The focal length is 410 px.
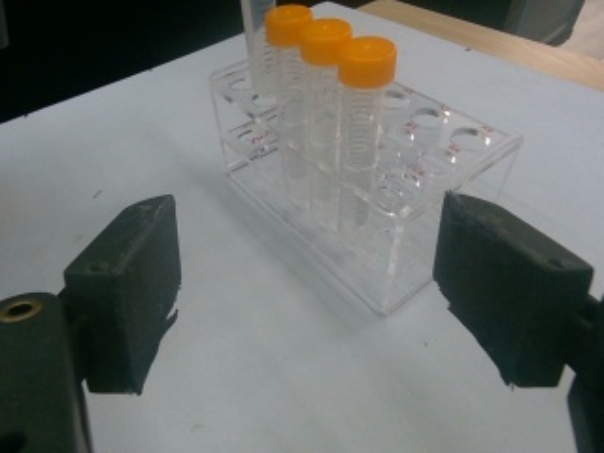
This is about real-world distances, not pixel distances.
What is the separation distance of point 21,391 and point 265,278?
0.180m

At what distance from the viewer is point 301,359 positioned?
0.197 meters

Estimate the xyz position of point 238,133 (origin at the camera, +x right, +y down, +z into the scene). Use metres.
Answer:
(-0.042, -0.061, 0.267)

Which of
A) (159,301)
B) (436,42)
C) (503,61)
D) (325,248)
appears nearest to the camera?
(159,301)

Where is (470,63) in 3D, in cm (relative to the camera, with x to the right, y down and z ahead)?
(15.6, -15.2, 38.9)

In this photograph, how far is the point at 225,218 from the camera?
0.263 meters

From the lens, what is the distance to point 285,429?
17.6 cm

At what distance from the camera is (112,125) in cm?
34.1

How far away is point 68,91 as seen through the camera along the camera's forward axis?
0.491m

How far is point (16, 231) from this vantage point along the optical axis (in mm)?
260

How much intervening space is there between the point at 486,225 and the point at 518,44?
0.466 m

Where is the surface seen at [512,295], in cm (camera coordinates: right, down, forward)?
(3.8, 1.2, 7.6)

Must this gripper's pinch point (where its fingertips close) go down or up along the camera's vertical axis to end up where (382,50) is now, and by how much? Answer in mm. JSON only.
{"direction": "up", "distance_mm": 69}

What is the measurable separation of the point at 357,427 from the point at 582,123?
0.285 metres

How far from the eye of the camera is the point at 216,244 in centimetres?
24.8

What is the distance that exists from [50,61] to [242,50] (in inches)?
9.29

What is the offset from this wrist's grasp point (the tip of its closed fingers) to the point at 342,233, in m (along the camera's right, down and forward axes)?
(0.019, -0.003, 0.105)

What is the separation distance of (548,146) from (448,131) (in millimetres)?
147

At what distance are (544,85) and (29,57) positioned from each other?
1.736ft

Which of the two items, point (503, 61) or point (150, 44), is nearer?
point (503, 61)

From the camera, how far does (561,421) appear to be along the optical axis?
0.578ft

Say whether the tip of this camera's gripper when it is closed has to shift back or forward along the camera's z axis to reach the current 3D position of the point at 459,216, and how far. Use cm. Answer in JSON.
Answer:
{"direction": "back", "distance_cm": 2.4}

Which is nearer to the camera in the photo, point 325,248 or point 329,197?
point 329,197

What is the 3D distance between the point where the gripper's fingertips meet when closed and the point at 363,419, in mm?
104

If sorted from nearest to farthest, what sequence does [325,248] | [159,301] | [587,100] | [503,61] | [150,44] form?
[159,301]
[325,248]
[587,100]
[503,61]
[150,44]

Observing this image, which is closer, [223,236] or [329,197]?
[329,197]

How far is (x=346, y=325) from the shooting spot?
209mm
